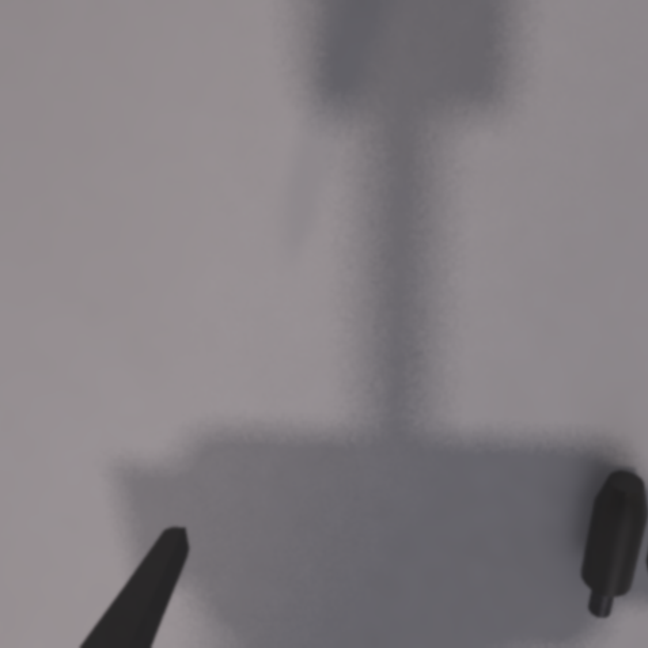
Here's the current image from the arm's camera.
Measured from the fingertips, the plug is 44mm away.
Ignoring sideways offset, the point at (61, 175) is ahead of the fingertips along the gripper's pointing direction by 26mm.
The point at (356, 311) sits 140mm from the camera.
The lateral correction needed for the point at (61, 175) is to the left.
